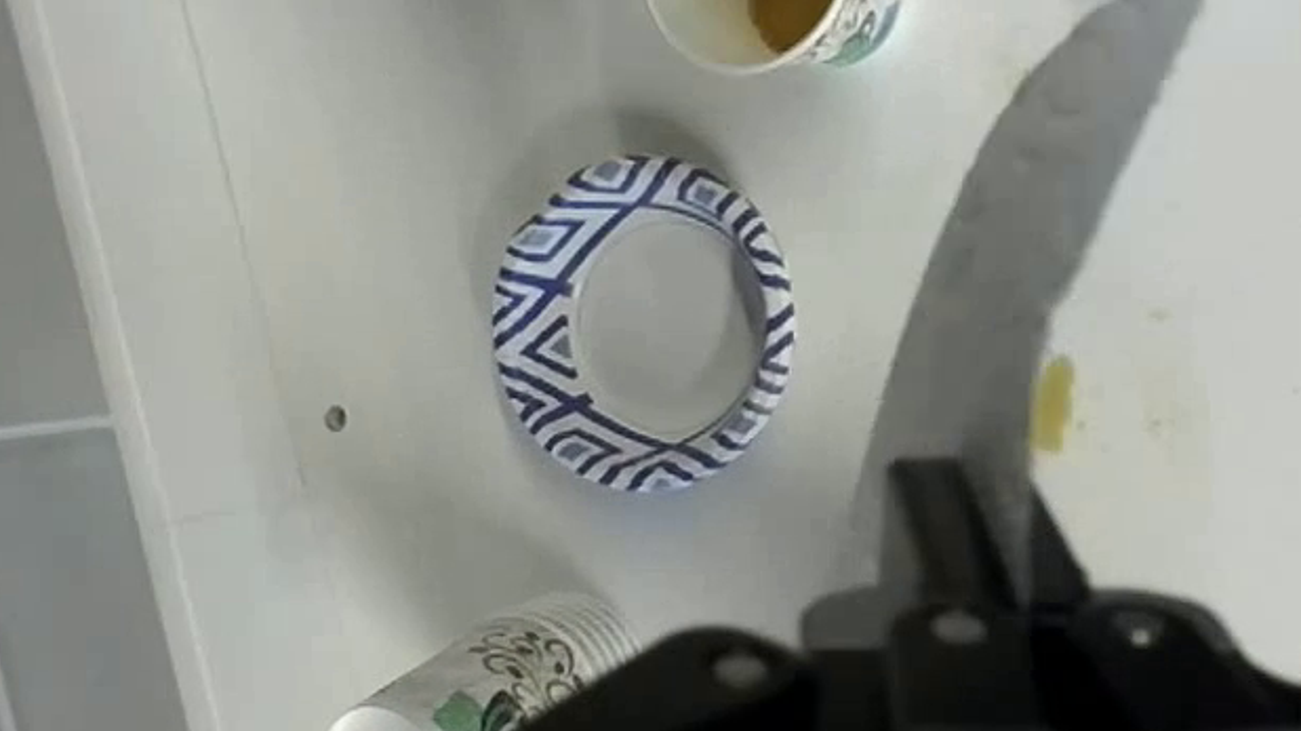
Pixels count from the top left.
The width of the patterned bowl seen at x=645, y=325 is 5.8 inches.
